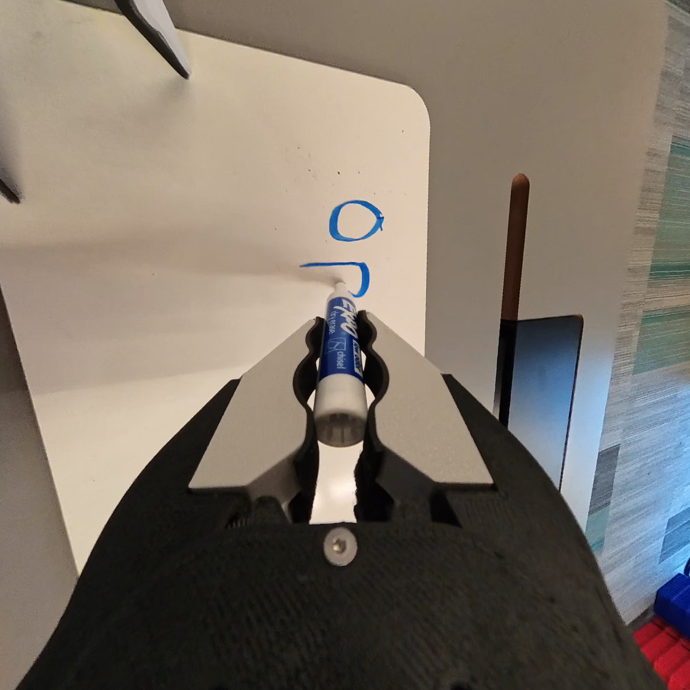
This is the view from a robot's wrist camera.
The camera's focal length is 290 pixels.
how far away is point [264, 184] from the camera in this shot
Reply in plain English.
Point [264, 184] sits about 6.4 inches away.
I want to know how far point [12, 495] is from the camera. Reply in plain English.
About 5.8 inches.
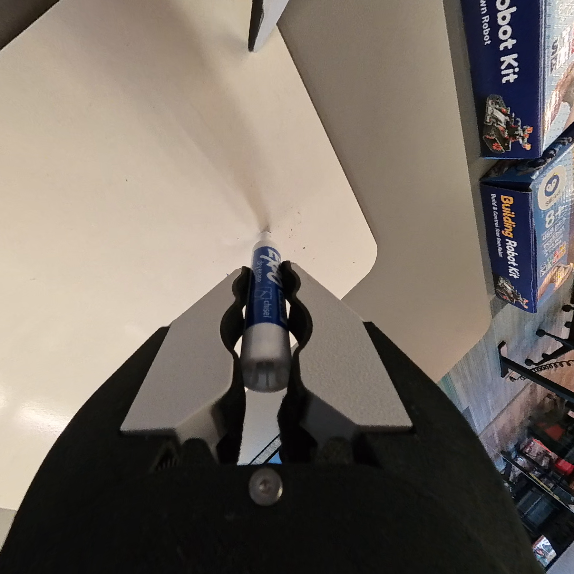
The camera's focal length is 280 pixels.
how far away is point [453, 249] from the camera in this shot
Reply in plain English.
Point [453, 249] sits about 11.9 inches away.
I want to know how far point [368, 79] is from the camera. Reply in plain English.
About 7.4 inches.
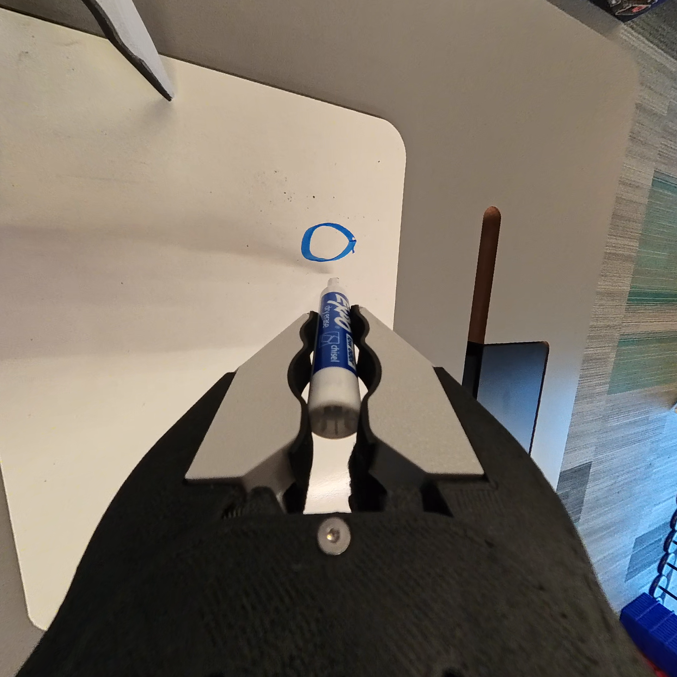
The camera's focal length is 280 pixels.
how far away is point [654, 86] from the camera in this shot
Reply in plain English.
Point [654, 86] sits about 56.3 inches away.
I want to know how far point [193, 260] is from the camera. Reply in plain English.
About 6.4 inches.
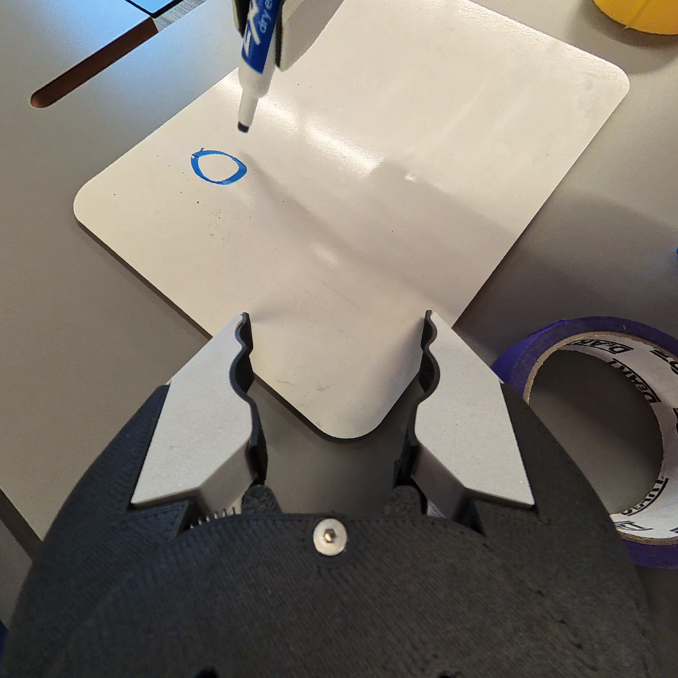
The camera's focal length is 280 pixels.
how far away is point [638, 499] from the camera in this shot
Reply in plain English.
Point [638, 499] sits about 5.1 inches away.
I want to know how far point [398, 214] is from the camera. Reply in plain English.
About 6.8 inches.
